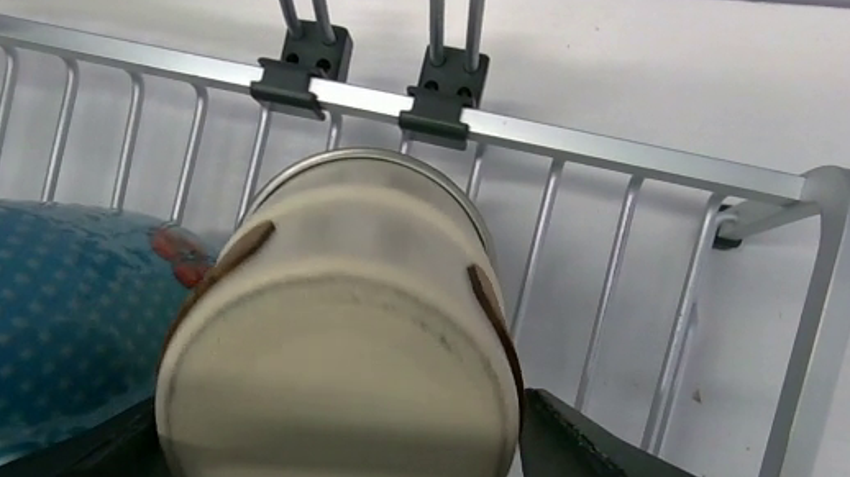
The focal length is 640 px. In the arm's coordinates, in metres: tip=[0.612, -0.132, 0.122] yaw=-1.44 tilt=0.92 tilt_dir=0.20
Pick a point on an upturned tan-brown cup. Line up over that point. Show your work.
Upturned tan-brown cup: at (338, 404)
Where the gripper would land: (359, 399)
Error right in the image ≈ 0.003 m
Error up in the image ≈ 0.004 m
Image right, in the arm's axes = (cos(yaw), sin(yaw)) = (cos(-1.44), sin(-1.44)) = (0.130, -0.991)
Image up, in the arm's axes = (-sin(yaw), cos(yaw)) = (0.991, 0.130)
Move = error right × image right + error up × image up = 0.003 × (0.130, -0.991) + 0.004 × (0.991, 0.130) = (0.004, -0.002) m
Target = tip + move = (0.612, -0.132) + (0.004, -0.002) = (0.616, -0.134) m
Length of the move = √(0.004² + (-0.002)²) = 0.004 m
Already lined up (within 0.02 m)? 0.004 < 0.02, so yes
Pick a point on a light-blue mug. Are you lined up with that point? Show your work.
Light-blue mug: at (10, 328)
Where the gripper would land: (359, 399)
Error right in the image ≈ -0.060 m
Error up in the image ≈ 0.016 m
Image right, in the arm's axes = (cos(yaw), sin(yaw)) = (cos(-1.44), sin(-1.44)) = (0.130, -0.991)
Image up, in the arm's axes = (-sin(yaw), cos(yaw)) = (0.991, 0.130)
Move = error right × image right + error up × image up = -0.060 × (0.130, -0.991) + 0.016 × (0.991, 0.130) = (0.008, 0.062) m
Target = tip + move = (0.612, -0.132) + (0.008, 0.062) = (0.620, -0.070) m
Length of the move = √(0.008² + 0.062²) = 0.063 m
Lined up (within 0.02 m)? 0.063 ≥ 0.02, so no
